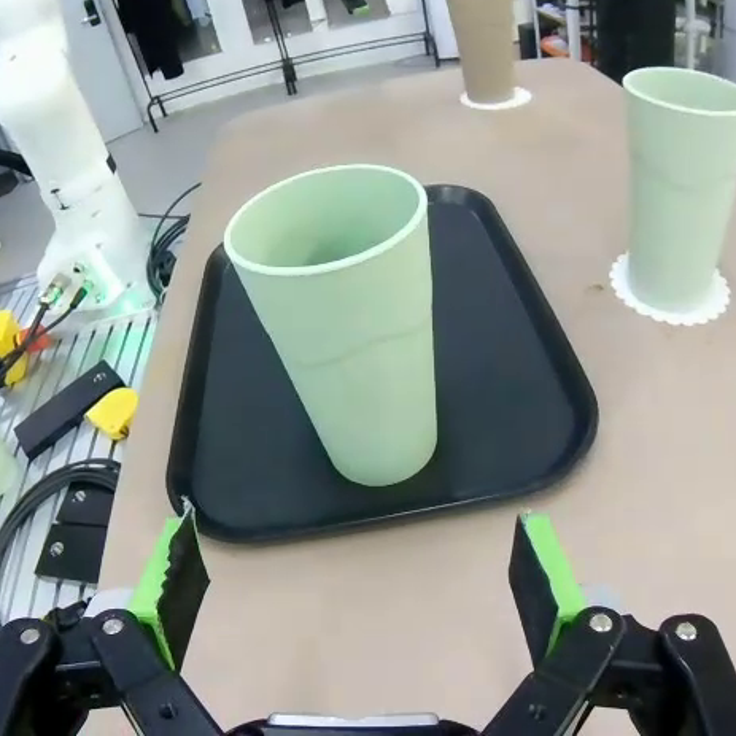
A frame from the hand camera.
Tell me the width of the mint cup located at (x=340, y=331) in the real world.
=> 73 mm
How far back from the lens is the mint cup located at (x=340, y=331)?
=> 227 mm
How far is the mint cup located at (x=340, y=331) from the black tray located at (x=519, y=356)?
=> 182 mm
What distance separates the black tray located at (x=519, y=356) from the camera?
=> 368 mm
